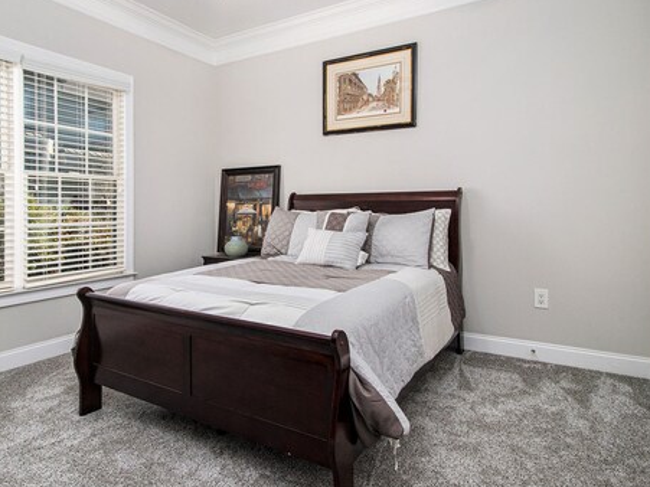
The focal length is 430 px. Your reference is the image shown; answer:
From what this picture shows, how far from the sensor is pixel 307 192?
406 centimetres

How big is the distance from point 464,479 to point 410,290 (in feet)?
2.91

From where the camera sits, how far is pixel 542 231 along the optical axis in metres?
3.22

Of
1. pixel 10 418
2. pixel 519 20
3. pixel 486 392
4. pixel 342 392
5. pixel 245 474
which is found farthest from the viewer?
pixel 519 20

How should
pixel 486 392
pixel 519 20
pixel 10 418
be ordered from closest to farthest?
pixel 10 418
pixel 486 392
pixel 519 20

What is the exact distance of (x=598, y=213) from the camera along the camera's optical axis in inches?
121

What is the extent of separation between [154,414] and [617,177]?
124 inches

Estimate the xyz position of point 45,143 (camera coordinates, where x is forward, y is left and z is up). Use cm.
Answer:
(293, 204, 73)

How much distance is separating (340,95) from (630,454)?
10.1ft

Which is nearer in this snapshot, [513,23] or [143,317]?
[143,317]

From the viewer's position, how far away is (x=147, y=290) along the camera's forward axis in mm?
2151

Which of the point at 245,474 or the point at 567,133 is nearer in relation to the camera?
the point at 245,474

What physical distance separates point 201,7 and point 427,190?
247 cm

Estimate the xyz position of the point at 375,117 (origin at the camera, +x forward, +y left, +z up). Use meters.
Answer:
(3.72, -0.41, 1.07)

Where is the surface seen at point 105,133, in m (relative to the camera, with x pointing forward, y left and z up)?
(3.39, 1.82, 0.91)

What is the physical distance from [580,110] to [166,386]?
3.07 metres

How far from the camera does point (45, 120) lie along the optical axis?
9.59 feet

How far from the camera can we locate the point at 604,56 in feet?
9.87

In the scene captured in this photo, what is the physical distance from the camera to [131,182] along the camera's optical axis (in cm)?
355

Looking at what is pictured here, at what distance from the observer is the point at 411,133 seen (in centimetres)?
360

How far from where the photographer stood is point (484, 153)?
336 cm

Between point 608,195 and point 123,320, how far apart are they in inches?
120
